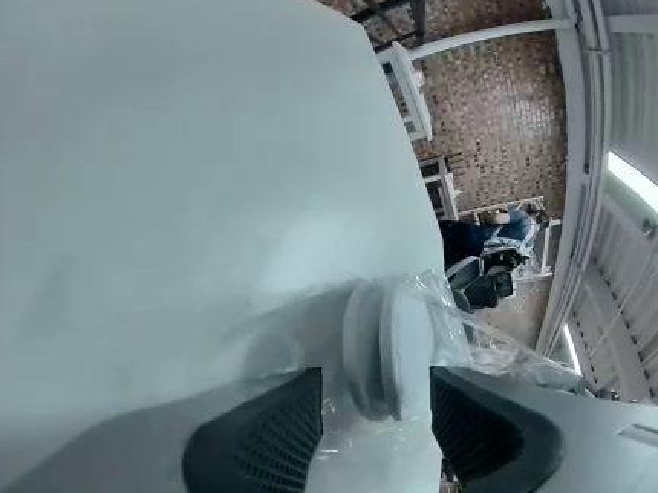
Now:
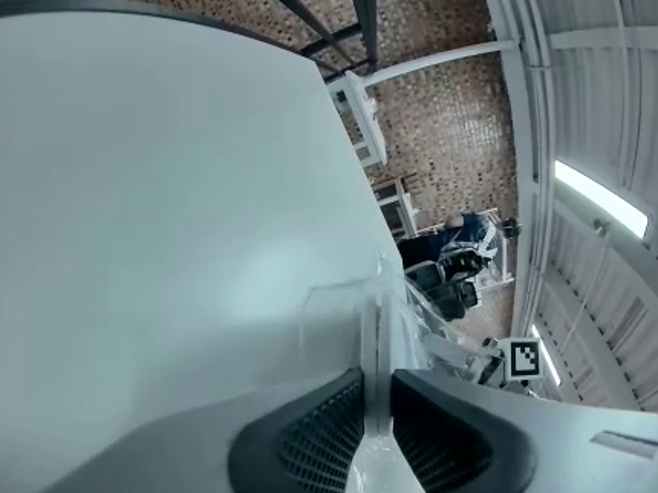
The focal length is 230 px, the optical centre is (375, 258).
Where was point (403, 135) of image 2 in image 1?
[449, 112]
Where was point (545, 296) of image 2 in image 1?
[582, 295]
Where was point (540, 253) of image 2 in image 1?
[583, 249]
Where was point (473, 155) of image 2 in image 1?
[522, 138]
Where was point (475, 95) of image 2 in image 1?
[527, 75]
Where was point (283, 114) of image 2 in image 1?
[332, 73]
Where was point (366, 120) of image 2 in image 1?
[412, 93]
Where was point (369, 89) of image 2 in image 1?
[416, 62]
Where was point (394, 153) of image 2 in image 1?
[438, 130]
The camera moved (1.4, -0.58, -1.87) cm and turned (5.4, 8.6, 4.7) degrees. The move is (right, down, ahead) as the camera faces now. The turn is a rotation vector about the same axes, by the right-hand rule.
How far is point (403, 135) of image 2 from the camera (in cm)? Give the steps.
In image 1: (449, 112)
Lens distortion: too large to triangulate
Depth by eye ≈ 260.6 cm
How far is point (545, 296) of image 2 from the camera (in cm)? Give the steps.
In image 1: (582, 295)
Lens distortion: too large to triangulate
Depth by eye ≈ 415.9 cm
